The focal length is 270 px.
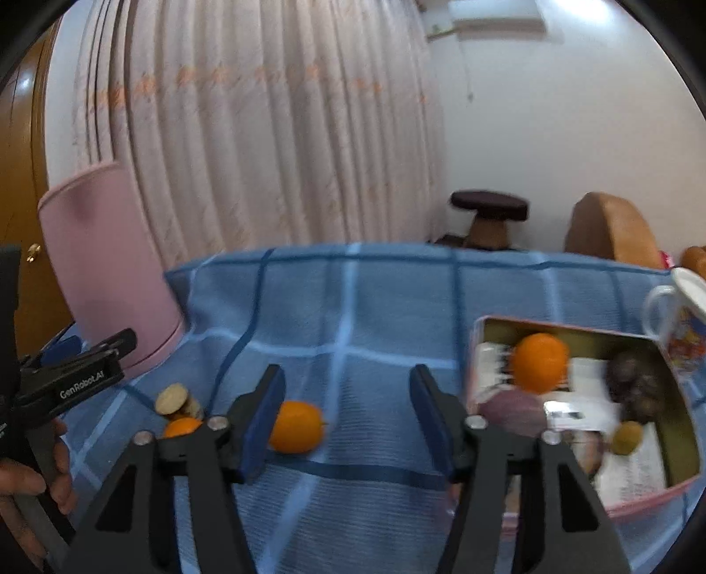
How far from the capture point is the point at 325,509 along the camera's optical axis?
4.66 inches

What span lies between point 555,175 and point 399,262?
7.591 ft

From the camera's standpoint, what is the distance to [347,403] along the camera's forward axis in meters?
0.18

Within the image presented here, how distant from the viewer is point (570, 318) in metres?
0.20

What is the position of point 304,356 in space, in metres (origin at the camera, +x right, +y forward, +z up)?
(-0.036, 0.238, -0.049)

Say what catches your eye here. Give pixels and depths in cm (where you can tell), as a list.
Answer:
- kettle [106, 274]
- open tin [680, 406]
- blue checked tablecloth [353, 309]: 25.7 cm

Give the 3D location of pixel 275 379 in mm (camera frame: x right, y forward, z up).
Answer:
(-28, 103, -31)

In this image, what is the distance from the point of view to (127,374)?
224mm

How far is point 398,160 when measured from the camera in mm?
1710

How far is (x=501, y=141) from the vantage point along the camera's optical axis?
1696 mm

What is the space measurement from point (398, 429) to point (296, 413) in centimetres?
6.7

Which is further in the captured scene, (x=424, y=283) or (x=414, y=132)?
(x=414, y=132)

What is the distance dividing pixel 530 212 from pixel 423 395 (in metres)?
2.50

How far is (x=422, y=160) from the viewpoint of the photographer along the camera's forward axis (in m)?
1.86

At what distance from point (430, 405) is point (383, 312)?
0.17 meters

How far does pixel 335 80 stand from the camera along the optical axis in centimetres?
104.8

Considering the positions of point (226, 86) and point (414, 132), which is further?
point (414, 132)

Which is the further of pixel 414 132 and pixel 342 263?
pixel 414 132
